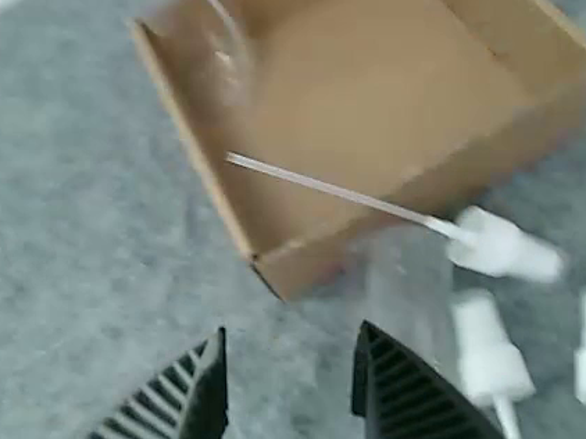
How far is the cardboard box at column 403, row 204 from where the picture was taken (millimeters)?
252 mm or so.
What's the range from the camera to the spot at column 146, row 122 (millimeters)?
Estimated at 349 mm.
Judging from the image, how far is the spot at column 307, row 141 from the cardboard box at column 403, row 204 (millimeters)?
My estimate is 79 mm.
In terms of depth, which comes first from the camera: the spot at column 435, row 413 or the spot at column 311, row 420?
The closer one is the spot at column 435, row 413.
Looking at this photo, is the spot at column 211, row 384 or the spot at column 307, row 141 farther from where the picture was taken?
The spot at column 307, row 141 is farther.
